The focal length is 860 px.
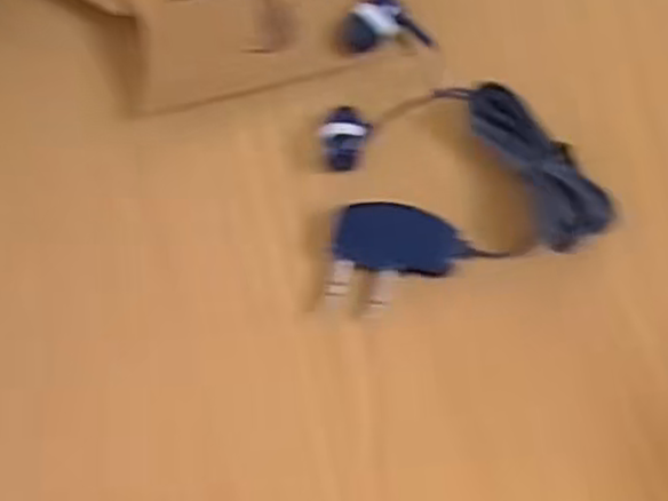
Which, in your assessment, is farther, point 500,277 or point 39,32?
point 39,32

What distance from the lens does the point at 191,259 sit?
0.256m

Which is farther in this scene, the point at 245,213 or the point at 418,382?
the point at 245,213

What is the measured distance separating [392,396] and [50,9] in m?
0.163

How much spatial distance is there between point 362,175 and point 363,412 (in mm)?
67

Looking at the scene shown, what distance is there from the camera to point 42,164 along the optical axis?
0.272m

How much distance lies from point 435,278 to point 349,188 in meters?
0.037

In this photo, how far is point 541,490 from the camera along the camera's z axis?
0.214 meters

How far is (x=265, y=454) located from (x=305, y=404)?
16mm

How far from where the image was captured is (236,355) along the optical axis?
0.798 ft

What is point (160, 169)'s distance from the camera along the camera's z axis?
265 mm

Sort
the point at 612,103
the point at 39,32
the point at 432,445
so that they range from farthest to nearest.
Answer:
the point at 39,32
the point at 612,103
the point at 432,445

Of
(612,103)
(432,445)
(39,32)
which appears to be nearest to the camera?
(432,445)

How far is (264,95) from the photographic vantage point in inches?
10.35

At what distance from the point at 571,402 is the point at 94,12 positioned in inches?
7.31

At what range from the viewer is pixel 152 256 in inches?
10.20

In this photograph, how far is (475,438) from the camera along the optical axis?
0.222 metres

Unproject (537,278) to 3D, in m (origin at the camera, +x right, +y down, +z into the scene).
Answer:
(0.055, 0.008, 0.229)

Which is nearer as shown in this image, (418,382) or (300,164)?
(418,382)

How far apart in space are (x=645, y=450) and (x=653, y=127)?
9.3cm

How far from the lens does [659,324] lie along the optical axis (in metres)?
0.222

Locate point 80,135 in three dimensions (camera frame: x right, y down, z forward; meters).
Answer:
(-0.075, -0.035, 0.272)

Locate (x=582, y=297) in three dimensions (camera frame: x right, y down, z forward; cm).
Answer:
(6.7, 1.3, 22.6)
